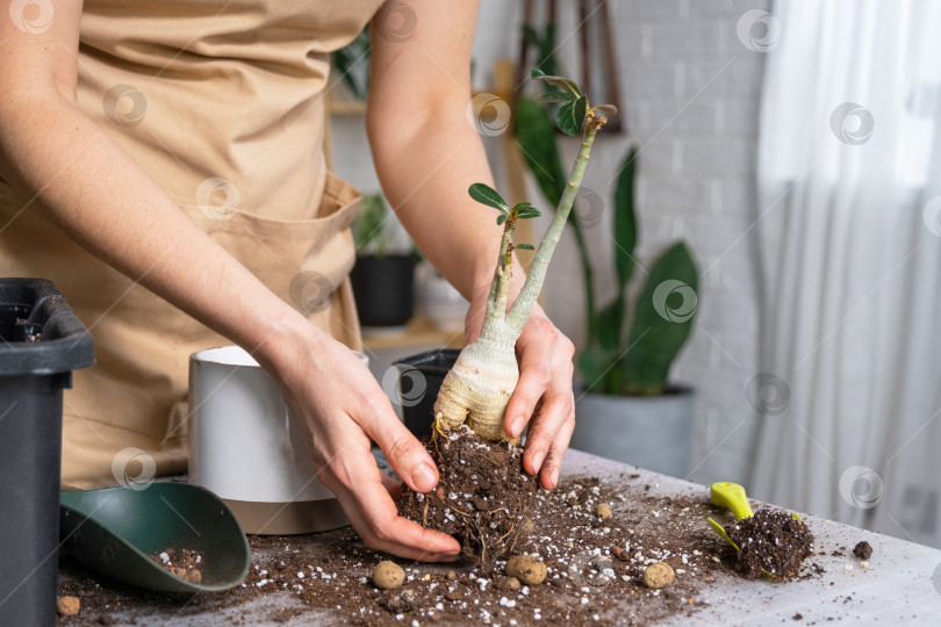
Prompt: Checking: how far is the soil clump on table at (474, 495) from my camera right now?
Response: 85.0 centimetres or so.

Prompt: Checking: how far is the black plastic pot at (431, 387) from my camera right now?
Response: 93.8 centimetres or so.

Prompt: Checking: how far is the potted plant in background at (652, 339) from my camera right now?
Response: 204.7 centimetres or so.

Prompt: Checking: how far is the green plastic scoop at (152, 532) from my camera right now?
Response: 84.5 centimetres or so.

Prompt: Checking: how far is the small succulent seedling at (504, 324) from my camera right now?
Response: 87.2 centimetres or so.

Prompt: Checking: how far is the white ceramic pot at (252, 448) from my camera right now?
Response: 86.4 centimetres or so.

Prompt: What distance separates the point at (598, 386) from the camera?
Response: The camera is 211.5 centimetres from the point at (598, 386).

